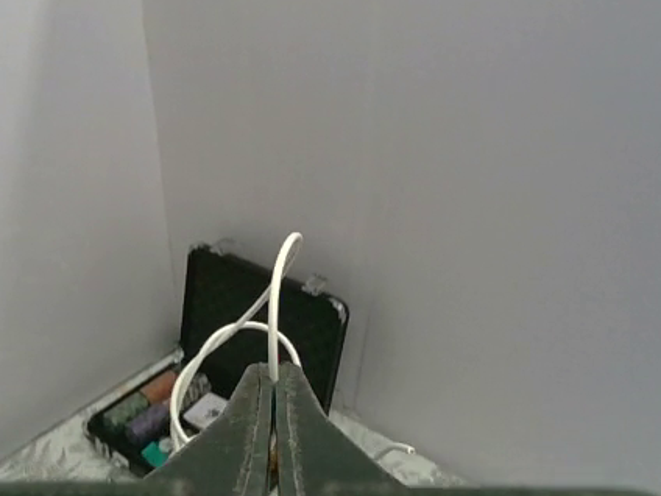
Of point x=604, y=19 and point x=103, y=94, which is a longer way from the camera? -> point x=103, y=94
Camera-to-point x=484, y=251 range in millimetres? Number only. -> 766
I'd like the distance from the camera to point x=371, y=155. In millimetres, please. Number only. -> 805
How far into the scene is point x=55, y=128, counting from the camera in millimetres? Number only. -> 843
